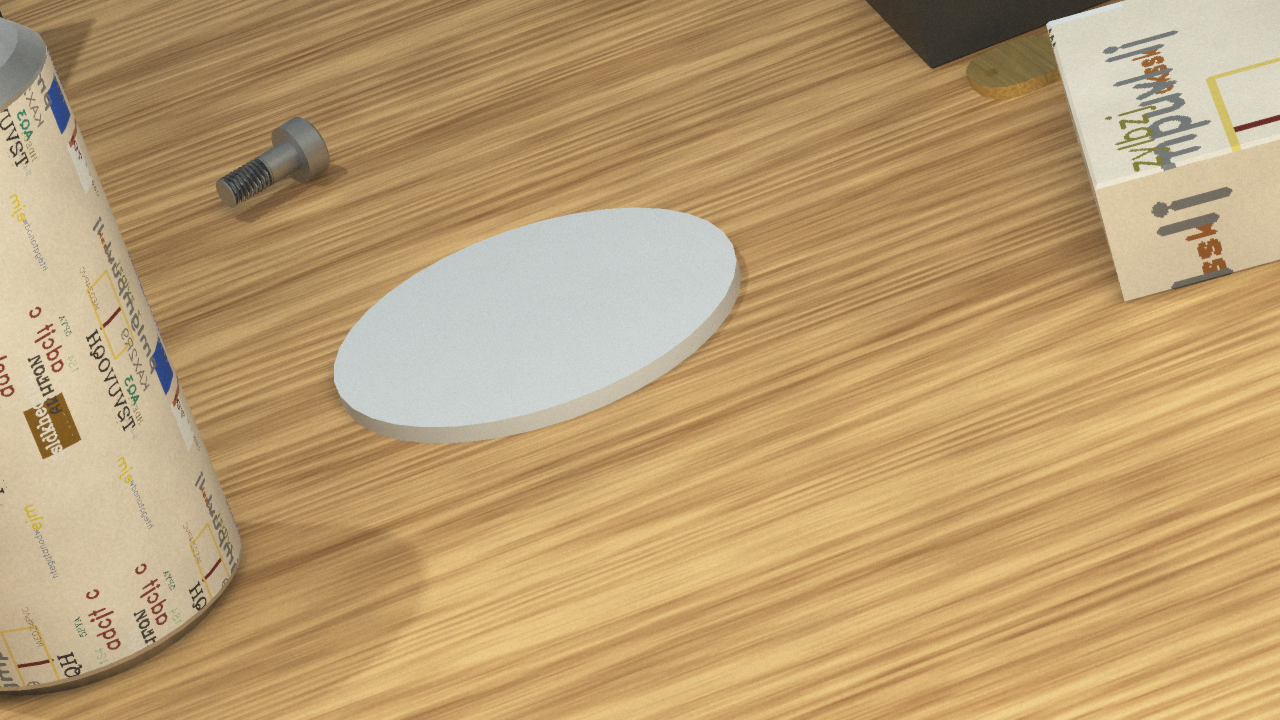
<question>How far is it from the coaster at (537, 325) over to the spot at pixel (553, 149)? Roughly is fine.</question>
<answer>~99 mm.</answer>
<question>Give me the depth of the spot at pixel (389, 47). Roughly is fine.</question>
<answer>~1031 mm.</answer>
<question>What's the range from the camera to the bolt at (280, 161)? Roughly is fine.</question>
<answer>~962 mm.</answer>
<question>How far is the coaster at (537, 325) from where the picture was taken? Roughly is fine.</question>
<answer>~855 mm.</answer>
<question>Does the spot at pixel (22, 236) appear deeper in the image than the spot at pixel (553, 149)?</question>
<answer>No.</answer>
